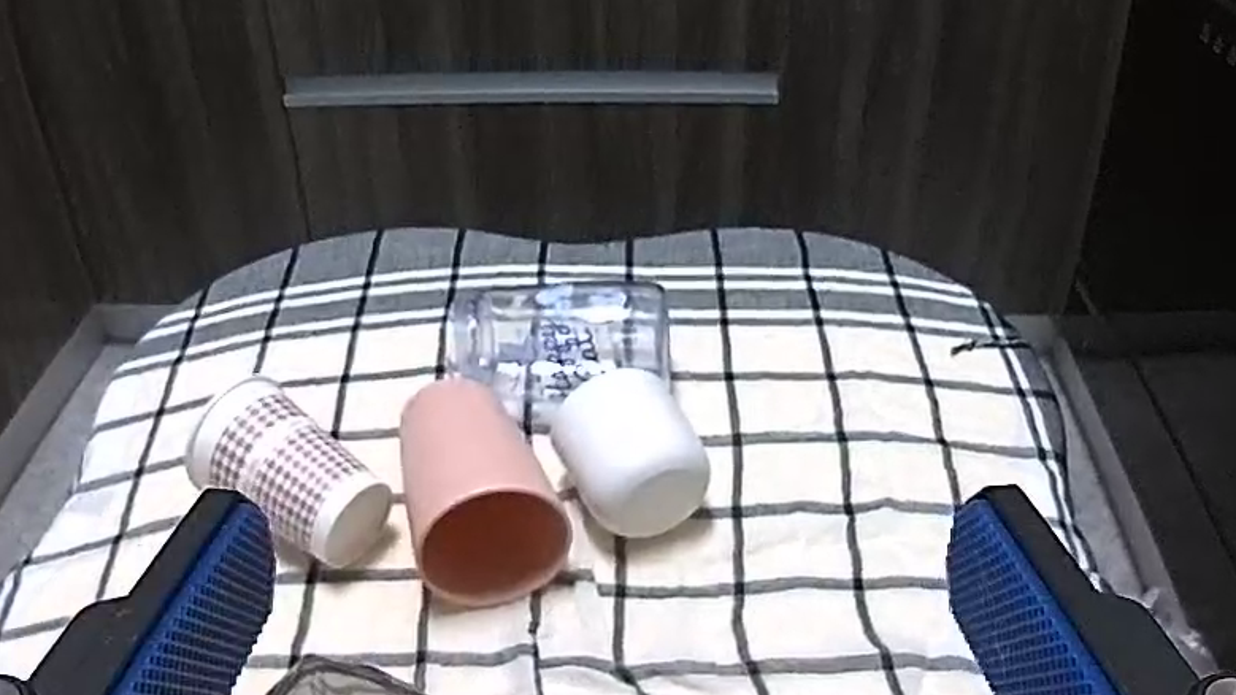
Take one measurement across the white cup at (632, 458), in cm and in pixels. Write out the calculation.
True size ≈ 8.4 cm
Edge pixels: (590, 379), (670, 529)
Size in the image = √((670 - 590)² + (529 - 379)²) = 170 px
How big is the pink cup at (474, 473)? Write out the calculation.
True size ≈ 11.6 cm
Edge pixels: (451, 378), (506, 601)
Size in the image = √((506 - 451)² + (601 - 378)²) = 230 px
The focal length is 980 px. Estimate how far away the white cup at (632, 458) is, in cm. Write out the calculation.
Depth = focal length · true size / size in the image = 980 · 8.4 / 170 = 48.4 cm
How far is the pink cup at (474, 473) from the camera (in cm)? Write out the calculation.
Depth = focal length · true size / size in the image = 980 · 11.6 / 230 = 49.4 cm
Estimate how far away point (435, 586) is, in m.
0.425
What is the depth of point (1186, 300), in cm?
86.3
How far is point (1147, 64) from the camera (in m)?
0.930
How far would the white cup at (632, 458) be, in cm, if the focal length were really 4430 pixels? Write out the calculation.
Depth = focal length · true size / size in the image = 4430 · 8.4 / 170 = 218.9 cm
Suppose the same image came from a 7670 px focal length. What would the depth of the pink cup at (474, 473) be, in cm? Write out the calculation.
Depth = focal length · true size / size in the image = 7670 · 11.6 / 230 = 386.8 cm
